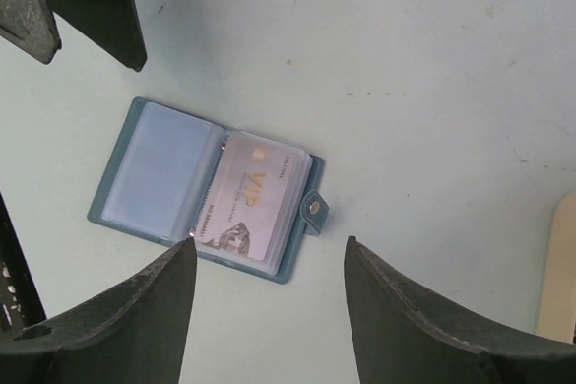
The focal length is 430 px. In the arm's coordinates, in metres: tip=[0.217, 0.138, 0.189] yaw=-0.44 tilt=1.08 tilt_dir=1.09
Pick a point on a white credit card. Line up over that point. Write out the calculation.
White credit card: pixel (250, 183)
Spot straight below the gripper: (254, 268)
Error right in the picture ≈ -0.003 m
Error up in the picture ≈ 0.062 m
Picture right, in the arm's axes = (cos(yaw), sin(yaw)) = (cos(-0.44), sin(-0.44)) = (0.905, -0.426)
Picture up, in the arm's axes = (-sin(yaw), cos(yaw)) = (0.426, 0.905)
Move = error right × picture right + error up × picture up = -0.003 × (0.905, -0.426) + 0.062 × (0.426, 0.905) = (0.024, 0.057) m
Target = tip + move = (0.217, 0.138) + (0.024, 0.057) = (0.241, 0.195) m
Length of the move = √(0.024² + 0.057²) = 0.062 m
Lined up before the move (within 0.02 m)? 0.062 ≥ 0.02, so no
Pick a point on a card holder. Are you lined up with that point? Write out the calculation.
Card holder: pixel (155, 183)
Spot straight below the gripper: (254, 268)
Error right in the picture ≈ -0.073 m
Error up in the picture ≈ 0.062 m
Picture right, in the arm's axes = (cos(yaw), sin(yaw)) = (cos(-0.44), sin(-0.44)) = (0.905, -0.426)
Picture up, in the arm's axes = (-sin(yaw), cos(yaw)) = (0.426, 0.905)
Move = error right × picture right + error up × picture up = -0.073 × (0.905, -0.426) + 0.062 × (0.426, 0.905) = (-0.040, 0.087) m
Target = tip + move = (0.217, 0.138) + (-0.040, 0.087) = (0.177, 0.225) m
Length of the move = √((-0.040)² + 0.087²) = 0.096 m
Lined up (within 0.02 m)? 0.096 ≥ 0.02, so no
